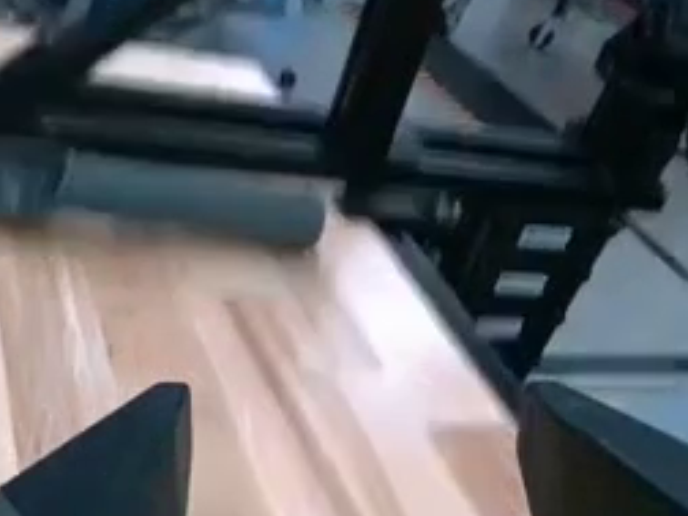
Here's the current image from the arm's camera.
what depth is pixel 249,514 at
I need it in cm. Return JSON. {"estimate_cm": 32.3}
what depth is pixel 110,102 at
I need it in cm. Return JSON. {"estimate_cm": 53.5}
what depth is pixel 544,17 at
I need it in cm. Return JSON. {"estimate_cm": 416.3}
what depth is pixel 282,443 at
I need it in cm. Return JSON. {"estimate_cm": 36.2}
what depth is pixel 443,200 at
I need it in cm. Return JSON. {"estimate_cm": 62.9}
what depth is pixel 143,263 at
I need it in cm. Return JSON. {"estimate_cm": 43.6}
